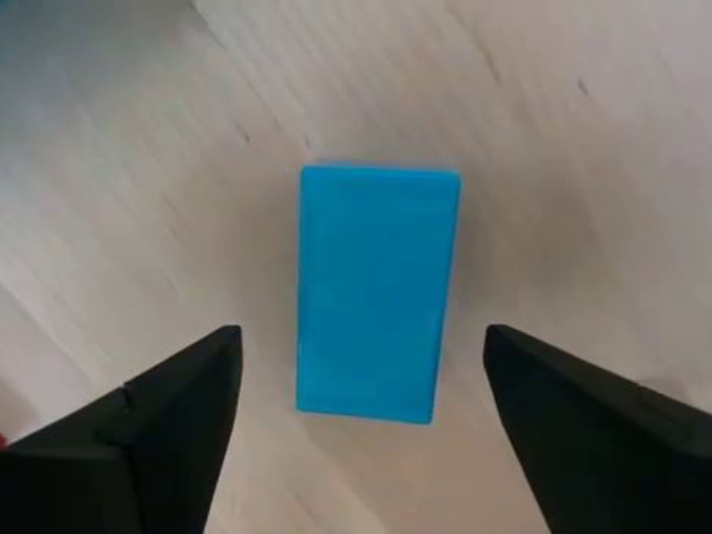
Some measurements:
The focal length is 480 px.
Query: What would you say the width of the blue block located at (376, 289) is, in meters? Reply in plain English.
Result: The blue block located at (376, 289) has a width of 0.033 m.
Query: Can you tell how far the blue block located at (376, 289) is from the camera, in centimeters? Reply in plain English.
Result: The z-distance from the camera to the blue block located at (376, 289) is 10.6 cm.
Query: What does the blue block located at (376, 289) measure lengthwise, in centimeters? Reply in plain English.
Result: A ruler laid along the blue block located at (376, 289) would read about 5.8 cm.
